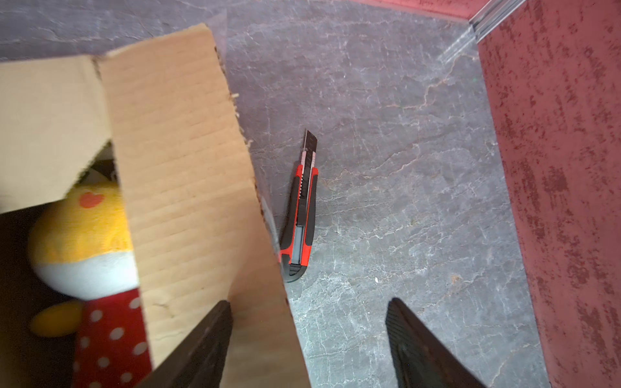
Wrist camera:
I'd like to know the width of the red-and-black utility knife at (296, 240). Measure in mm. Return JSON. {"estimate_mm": 34}
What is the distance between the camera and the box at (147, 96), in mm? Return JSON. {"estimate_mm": 114}
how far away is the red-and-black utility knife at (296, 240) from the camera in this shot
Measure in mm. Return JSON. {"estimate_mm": 273}
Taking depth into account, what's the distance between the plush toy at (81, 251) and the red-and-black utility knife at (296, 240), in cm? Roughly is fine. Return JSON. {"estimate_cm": 19}
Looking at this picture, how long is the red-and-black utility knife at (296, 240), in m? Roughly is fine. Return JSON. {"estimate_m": 0.18}
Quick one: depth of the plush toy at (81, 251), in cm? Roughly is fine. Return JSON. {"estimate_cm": 15}
